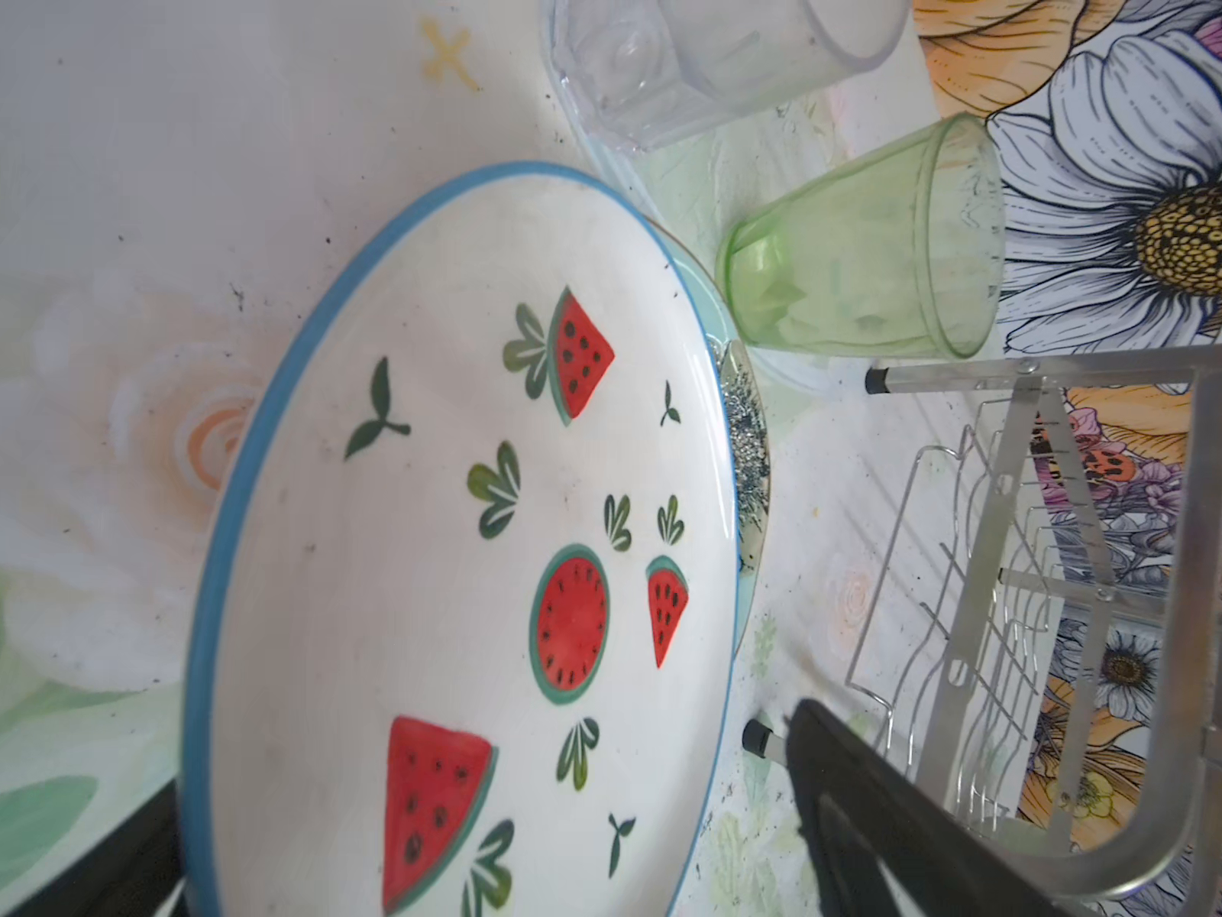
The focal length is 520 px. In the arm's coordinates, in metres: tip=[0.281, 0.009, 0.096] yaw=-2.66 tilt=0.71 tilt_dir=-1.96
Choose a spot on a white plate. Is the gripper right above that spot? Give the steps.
White plate: pixel (525, 590)
Where the gripper would land: (385, 602)
Error right in the picture ≈ 0.020 m
Error up in the picture ≈ 0.014 m
Picture right, in the arm's axes = (cos(yaw), sin(yaw)) = (cos(-2.66), sin(-2.66)) = (-0.886, -0.463)
Picture up, in the arm's axes = (-sin(yaw), cos(yaw)) = (0.463, -0.886)
Move = error right · picture right + error up · picture up = 0.020 · (-0.886, -0.463) + 0.014 · (0.463, -0.886) = (-0.011, -0.022) m
Target = tip + move = (0.281, 0.009) + (-0.011, -0.022) = (0.270, -0.013) m
Length of the move = √((-0.011)² + (-0.022)²) = 0.025 m
Lined up (within 0.02 m)? 0.025 ≥ 0.02, so no
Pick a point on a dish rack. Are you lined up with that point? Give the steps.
Dish rack: pixel (963, 704)
Where the gripper would land: (385, 602)
Error right in the picture ≈ 0.240 m
Error up in the picture ≈ -0.067 m
Picture right, in the arm's axes = (cos(yaw), sin(yaw)) = (cos(-2.66), sin(-2.66)) = (-0.886, -0.463)
Picture up, in the arm's axes = (-sin(yaw), cos(yaw)) = (0.463, -0.886)
Move = error right · picture right + error up · picture up = 0.240 · (-0.886, -0.463) + (-0.067) · (0.463, -0.886) = (-0.244, -0.052) m
Target = tip + move = (0.281, 0.009) + (-0.244, -0.052) = (0.037, -0.043) m
Length of the move = √((-0.244)² + (-0.052)²) = 0.249 m
Lined up (within 0.02 m)? 0.249 ≥ 0.02, so no
